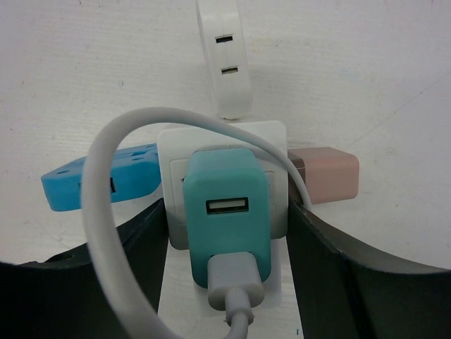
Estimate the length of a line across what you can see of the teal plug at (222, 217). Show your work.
Real span ≈ 3.3 cm
Endpoints: (187, 221), (269, 212)
Apparent span = √((269 − 187)² + (221 − 212)²) = 82 px
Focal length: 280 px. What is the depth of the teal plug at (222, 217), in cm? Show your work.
Depth = focal length × real span ÷ apparent span = 280 × 3.3 ÷ 82 = 11.3 cm
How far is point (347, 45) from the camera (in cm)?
20.8
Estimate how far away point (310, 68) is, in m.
0.21
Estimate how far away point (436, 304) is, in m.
0.04
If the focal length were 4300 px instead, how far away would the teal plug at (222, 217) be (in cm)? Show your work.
Depth = focal length × real span ÷ apparent span = 4300 × 3.3 ÷ 82 = 173.0 cm
